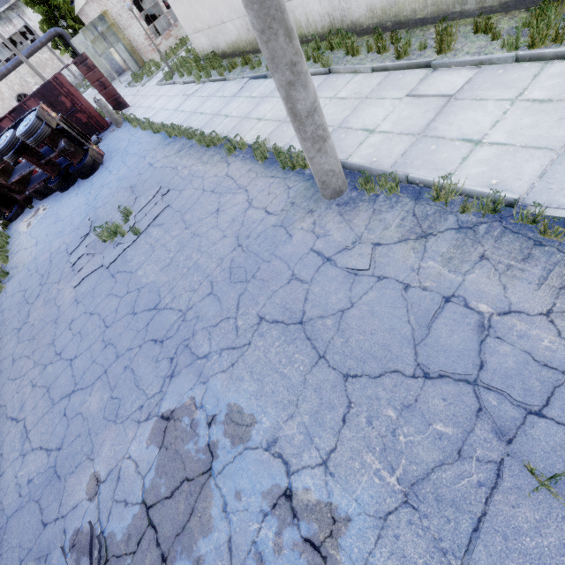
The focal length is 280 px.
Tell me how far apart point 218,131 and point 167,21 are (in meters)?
21.5

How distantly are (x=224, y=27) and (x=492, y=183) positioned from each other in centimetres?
1379

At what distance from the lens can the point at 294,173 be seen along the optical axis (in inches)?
240

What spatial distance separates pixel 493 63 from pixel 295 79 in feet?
13.9

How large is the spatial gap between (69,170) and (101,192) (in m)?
3.67

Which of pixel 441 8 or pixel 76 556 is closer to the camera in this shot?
pixel 76 556

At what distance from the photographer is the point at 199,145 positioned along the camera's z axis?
9250mm

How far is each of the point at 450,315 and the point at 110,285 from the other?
7.21 metres

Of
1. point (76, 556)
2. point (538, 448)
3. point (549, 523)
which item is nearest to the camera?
point (549, 523)

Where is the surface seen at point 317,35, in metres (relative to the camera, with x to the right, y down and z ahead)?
(1.09, -7.74, 8.87)

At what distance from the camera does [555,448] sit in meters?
2.34

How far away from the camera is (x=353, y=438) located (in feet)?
9.87

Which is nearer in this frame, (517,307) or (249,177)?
(517,307)

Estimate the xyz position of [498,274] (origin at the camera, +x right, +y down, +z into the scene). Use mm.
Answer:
(2479, -86, 3244)

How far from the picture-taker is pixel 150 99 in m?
16.5

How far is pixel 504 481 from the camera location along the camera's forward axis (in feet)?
7.68

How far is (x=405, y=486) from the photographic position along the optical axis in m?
2.62

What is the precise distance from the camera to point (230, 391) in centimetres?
395

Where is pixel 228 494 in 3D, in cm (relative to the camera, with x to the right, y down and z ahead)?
(-62, 244, 325)

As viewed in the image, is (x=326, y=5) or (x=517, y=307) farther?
(x=326, y=5)

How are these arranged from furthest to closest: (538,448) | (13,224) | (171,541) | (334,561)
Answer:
1. (13,224)
2. (171,541)
3. (334,561)
4. (538,448)

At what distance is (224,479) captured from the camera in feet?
11.0

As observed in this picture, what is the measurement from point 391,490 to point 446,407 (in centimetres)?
94
